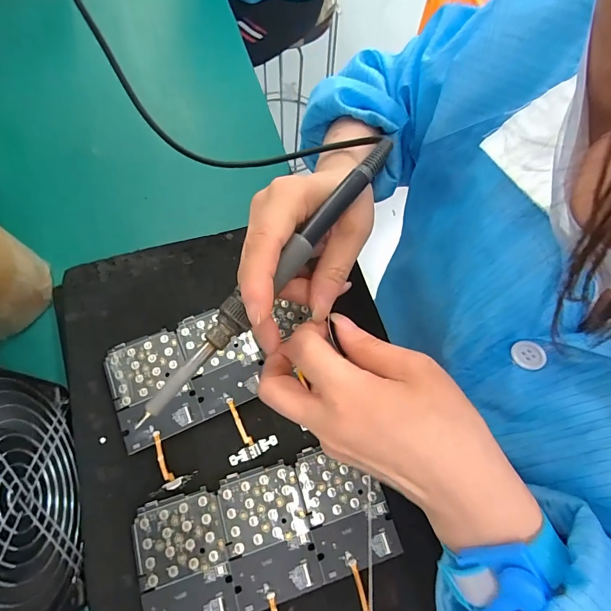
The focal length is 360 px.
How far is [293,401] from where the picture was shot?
0.639 feet

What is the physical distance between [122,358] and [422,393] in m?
0.22

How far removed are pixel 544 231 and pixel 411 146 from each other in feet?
0.51

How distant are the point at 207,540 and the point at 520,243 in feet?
0.93

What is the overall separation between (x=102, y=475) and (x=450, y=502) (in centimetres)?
22.9

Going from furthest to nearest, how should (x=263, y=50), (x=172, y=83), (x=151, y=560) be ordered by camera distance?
(x=263, y=50), (x=172, y=83), (x=151, y=560)

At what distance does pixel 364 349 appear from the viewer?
0.681 ft

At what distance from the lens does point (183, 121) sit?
63.1 cm

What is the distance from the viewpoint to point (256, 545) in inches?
9.49

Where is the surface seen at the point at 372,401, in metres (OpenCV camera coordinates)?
(0.032, 0.045, 0.173)

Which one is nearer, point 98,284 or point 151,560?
point 151,560

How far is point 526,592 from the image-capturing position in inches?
6.06

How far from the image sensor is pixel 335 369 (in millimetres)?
183

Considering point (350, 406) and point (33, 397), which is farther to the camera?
point (33, 397)

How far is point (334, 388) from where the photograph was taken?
17.6cm

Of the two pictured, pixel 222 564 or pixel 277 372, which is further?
pixel 222 564

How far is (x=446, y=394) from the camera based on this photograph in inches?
7.16

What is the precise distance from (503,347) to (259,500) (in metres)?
0.20

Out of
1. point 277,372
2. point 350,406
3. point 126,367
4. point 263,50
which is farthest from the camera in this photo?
point 263,50

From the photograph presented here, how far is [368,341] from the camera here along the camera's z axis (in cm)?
21.1

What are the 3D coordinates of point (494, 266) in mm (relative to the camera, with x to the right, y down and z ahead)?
(131, -27, 252)

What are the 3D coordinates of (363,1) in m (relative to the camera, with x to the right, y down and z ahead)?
(0.252, -1.312, 1.570)

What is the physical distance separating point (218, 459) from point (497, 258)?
0.24 m
